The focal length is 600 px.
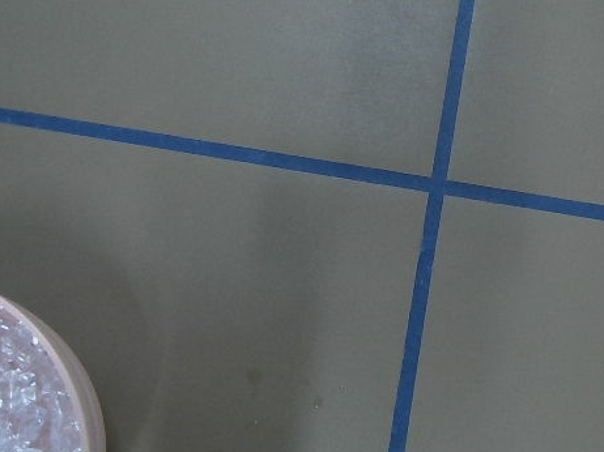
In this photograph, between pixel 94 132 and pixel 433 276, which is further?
pixel 94 132

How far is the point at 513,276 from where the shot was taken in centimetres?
38.2

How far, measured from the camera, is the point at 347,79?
0.412 metres

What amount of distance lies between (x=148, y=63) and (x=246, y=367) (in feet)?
0.707

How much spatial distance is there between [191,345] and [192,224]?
79 millimetres

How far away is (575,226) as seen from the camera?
15.14 inches

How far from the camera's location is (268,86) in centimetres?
41.4

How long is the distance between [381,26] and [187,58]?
13.4 centimetres

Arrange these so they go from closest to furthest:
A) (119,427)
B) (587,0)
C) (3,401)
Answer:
(3,401) < (119,427) < (587,0)

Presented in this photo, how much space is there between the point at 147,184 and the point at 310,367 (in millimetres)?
161

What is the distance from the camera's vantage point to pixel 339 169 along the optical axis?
0.402 metres

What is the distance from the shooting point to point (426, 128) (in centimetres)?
40.2

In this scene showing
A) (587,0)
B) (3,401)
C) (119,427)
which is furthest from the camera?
(587,0)

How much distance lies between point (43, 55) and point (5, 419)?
0.240m

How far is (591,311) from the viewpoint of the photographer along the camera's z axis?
1.231 feet

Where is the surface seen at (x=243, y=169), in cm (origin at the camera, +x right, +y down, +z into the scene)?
(-3.8, -3.8, 40.6)

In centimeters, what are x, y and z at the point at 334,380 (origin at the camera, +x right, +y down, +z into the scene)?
(2.0, 9.8, 37.9)

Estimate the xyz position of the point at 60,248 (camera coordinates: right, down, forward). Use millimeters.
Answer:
(-157, 15, 405)

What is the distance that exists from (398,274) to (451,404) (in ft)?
0.289

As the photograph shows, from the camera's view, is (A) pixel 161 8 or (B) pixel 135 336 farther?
(A) pixel 161 8

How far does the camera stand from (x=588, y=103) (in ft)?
1.304

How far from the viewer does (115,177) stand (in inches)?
16.16
